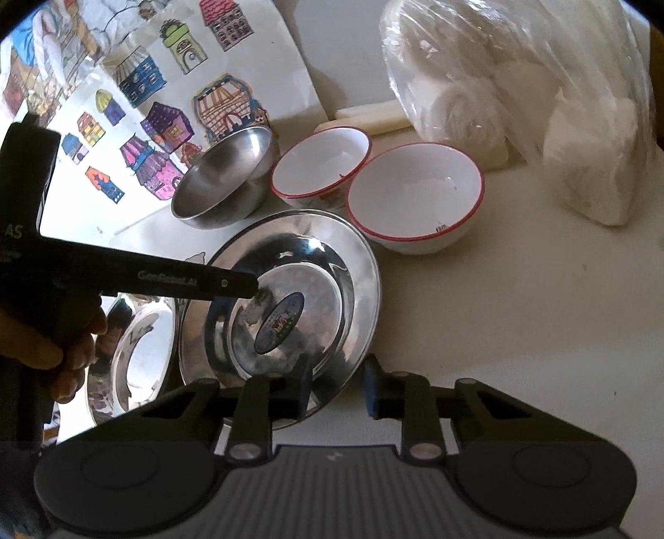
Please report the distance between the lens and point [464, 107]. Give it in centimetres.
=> 16.9 centimetres
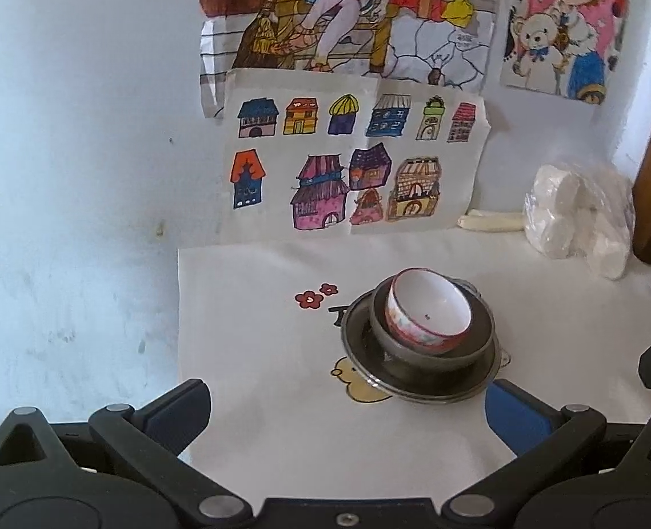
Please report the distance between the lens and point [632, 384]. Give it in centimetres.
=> 41.7 centimetres
